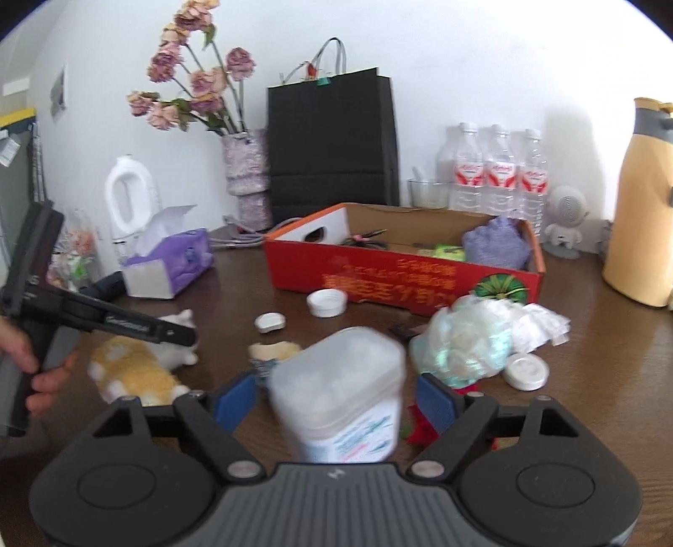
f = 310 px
<question>For my depth test, please say which of the round lid at (525, 370) and the plush toy at (134, 370) is the farther object.</question>
<answer>round lid</answer>
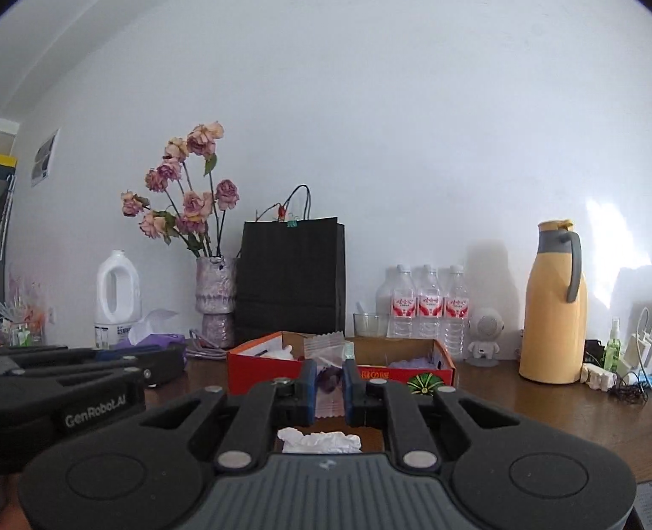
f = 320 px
<question>For my depth test, please say which of point (265, 159) and point (329, 280) is the farther object.</question>
<answer>point (265, 159)</answer>
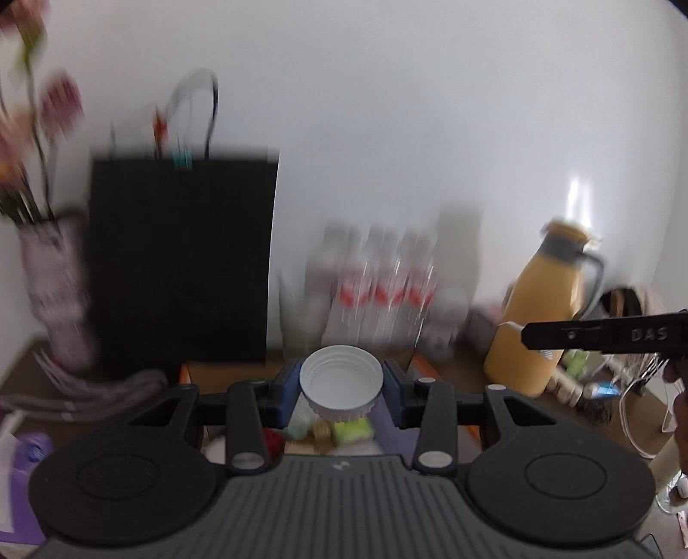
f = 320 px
<question>For my depth test, please say which of the white ribbed jar lid at (342, 381) and the green packet at (353, 430) is the farther object.</question>
<answer>green packet</answer>
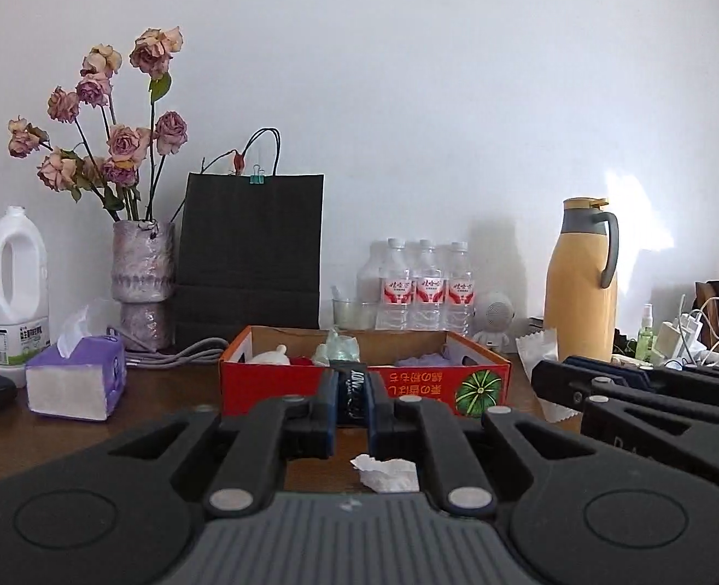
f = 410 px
<question>For my depth test, please say which of point (654, 236) and point (93, 523) is the farther object.</question>
<answer>point (654, 236)</answer>
